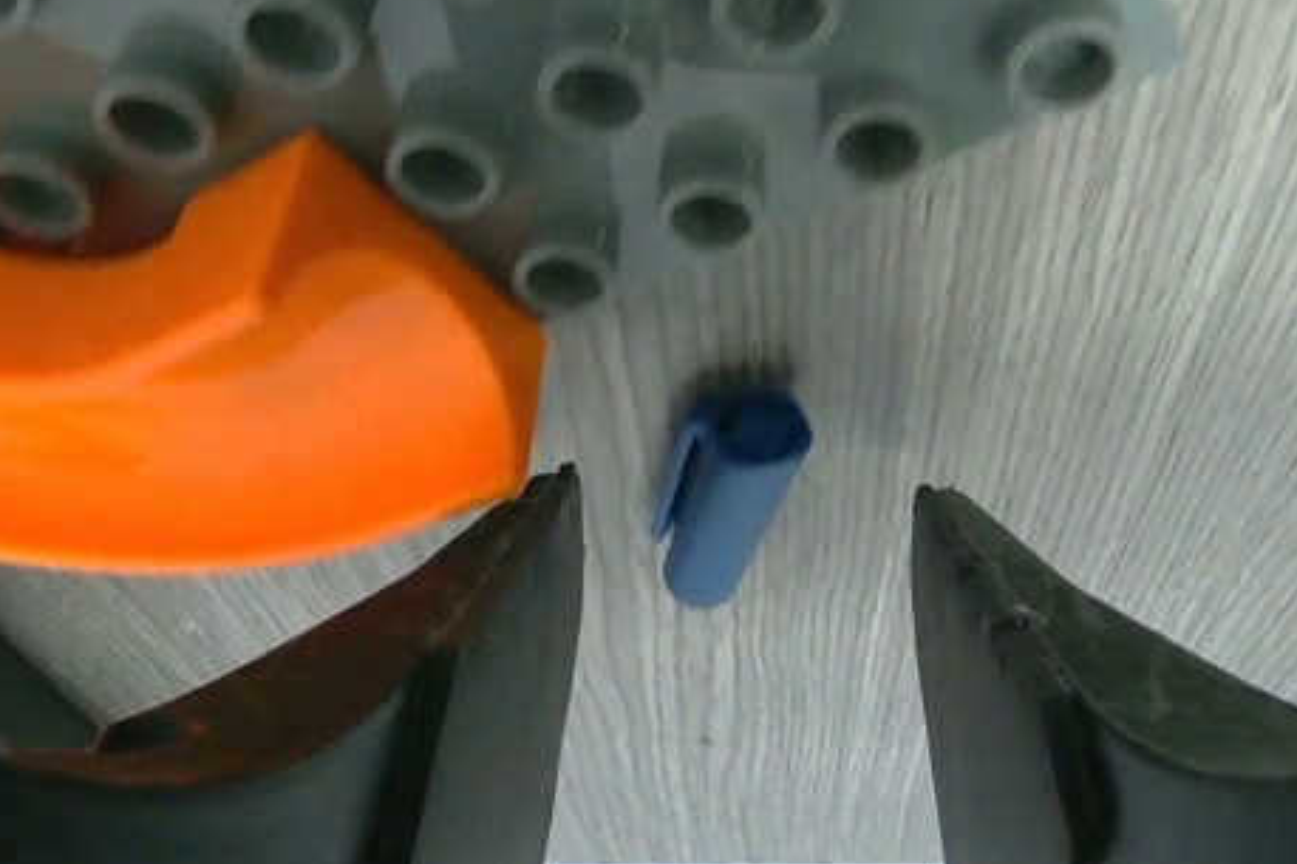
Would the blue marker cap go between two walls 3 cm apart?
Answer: Yep.
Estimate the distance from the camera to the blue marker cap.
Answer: 14.3 cm.
